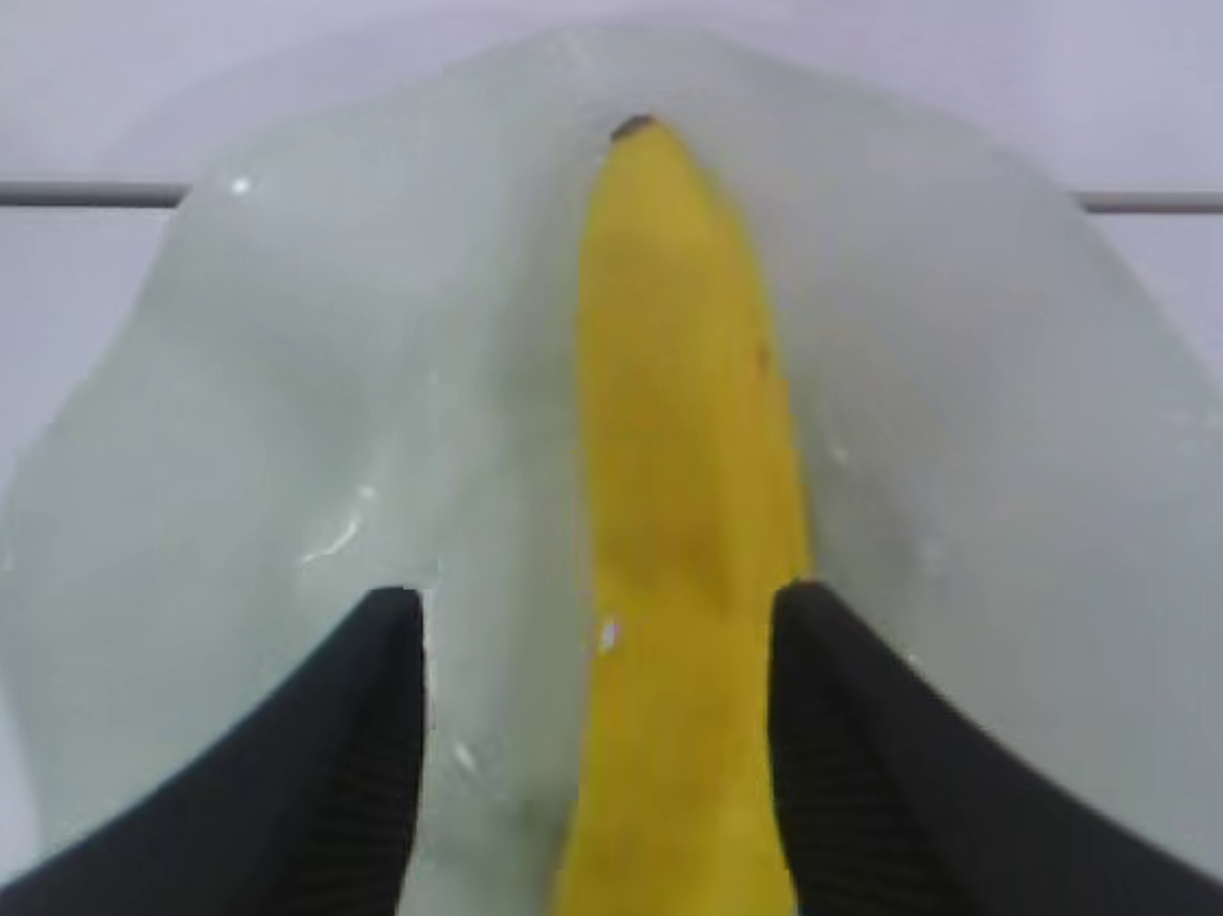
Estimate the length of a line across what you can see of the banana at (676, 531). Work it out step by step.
Physical size ≈ 4.0 cm
Edges: (591, 528), (808, 538)
Size in pixels = √((808 − 591)² + (538 − 528)²) = 217 px
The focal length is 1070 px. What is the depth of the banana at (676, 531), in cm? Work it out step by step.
Distance = focal length × physical size / size in pixels = 1070 × 4.0 / 217 = 19.7 cm
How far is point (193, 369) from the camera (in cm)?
22.5
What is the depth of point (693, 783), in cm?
17.8
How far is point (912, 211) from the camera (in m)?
0.244
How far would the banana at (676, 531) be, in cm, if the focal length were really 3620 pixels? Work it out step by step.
Distance = focal length × physical size / size in pixels = 3620 × 4.0 / 217 = 66.7 cm
